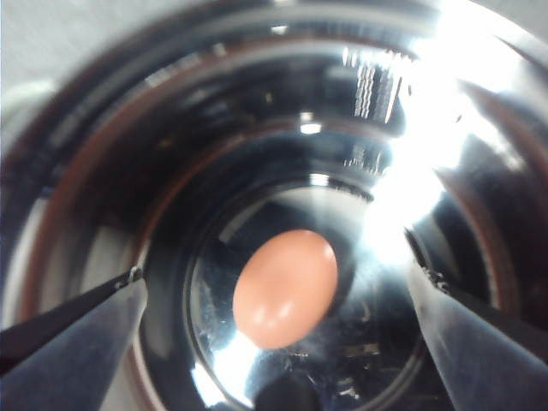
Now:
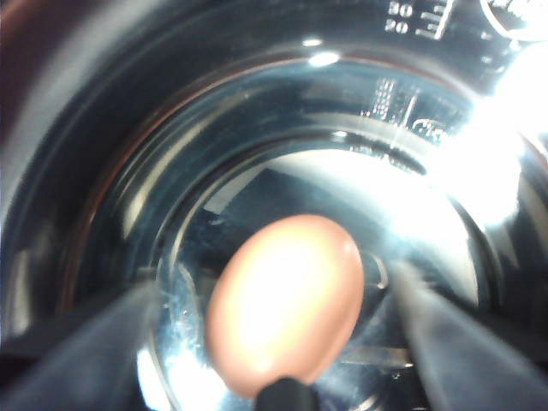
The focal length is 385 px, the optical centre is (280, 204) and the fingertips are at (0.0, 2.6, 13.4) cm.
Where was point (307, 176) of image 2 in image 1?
[298, 206]
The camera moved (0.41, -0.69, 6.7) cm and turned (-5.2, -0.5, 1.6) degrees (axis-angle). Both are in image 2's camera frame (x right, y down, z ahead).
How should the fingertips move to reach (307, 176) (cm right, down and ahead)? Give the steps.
In image 1: (298, 206)
Lens distortion: small
Corrected for the turn = (298, 206) rotated by (5.2, 0.5, -1.6) degrees = (301, 170)
Disparity in x = 301 - 307 = -6 px, too small to triangulate
Estimated depth ≈ 17.6 cm
Right of the camera = (x - centre x) · depth / focal length = (307 - 280) · 17.6 / 385 = 1.2 cm
Down from the camera = (y - centre y) · depth / focal length = (176 - 204) · 17.6 / 385 = -1.3 cm
Offset = (right, down, depth) - fingertips = (1.2, -1.3, 17.6) - (0.0, 2.6, 13.4) = (1.2, -3.9, 4.2) cm
Would closing now pinch that exact spot? no
